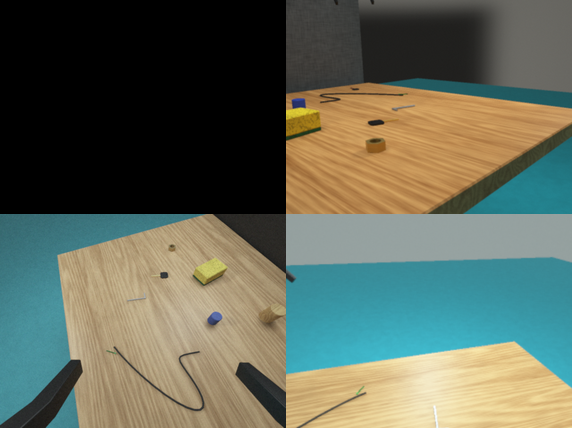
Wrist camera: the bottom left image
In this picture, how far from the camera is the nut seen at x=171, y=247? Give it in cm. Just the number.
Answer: 50.2
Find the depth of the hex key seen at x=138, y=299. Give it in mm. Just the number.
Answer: 414
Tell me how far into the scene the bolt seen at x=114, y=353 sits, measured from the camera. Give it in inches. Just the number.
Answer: 13.4
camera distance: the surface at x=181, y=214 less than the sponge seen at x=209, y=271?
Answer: Nope.
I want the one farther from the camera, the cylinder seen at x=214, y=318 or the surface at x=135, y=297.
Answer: surface at x=135, y=297
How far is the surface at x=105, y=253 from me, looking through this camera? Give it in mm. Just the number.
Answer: 523
